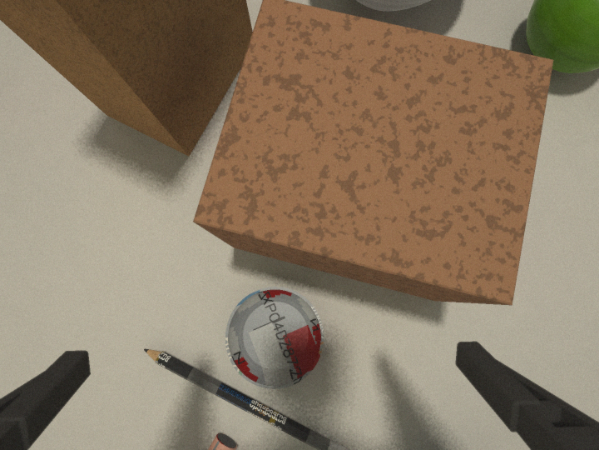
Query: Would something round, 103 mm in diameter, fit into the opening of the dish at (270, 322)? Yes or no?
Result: No
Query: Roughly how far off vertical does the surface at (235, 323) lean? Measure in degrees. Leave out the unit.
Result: 38
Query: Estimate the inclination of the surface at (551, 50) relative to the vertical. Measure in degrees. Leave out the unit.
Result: 1
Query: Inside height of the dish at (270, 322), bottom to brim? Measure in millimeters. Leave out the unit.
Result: 10
